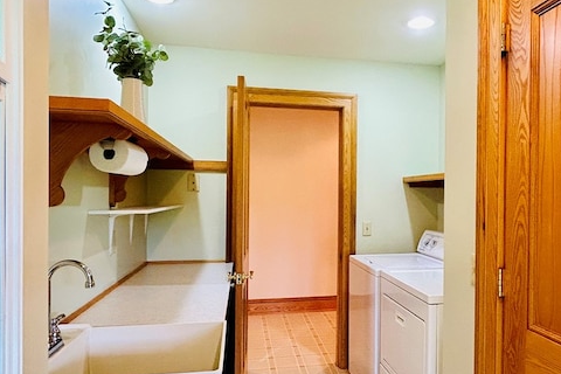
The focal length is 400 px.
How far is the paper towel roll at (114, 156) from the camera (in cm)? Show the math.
Endpoints: (88, 153), (148, 161)
True span ≈ 22.2 cm
Span in pixels = √((148 - 88)² + (161 - 153)²) = 61 px
Distance = focal length · true span / span in pixels = 400 · 22.2 / 61 = 145.6 cm
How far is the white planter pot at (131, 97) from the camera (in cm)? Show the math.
Endpoints: (138, 79), (138, 119)
True span ≈ 17.2 cm
Span in pixels = 119 - 79 = 40 px
Distance = focal length · true span / span in pixels = 400 · 17.2 / 40 = 172.0 cm
